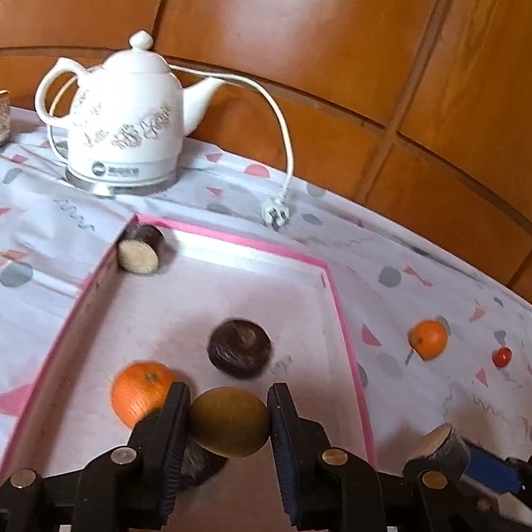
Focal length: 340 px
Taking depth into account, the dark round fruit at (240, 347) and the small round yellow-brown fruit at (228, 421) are 10.7 centimetres apart.
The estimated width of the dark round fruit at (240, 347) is 4.2 centimetres.
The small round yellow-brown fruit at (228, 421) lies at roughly 10.7 centimetres from the camera.
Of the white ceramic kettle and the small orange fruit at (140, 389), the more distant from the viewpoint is the white ceramic kettle.
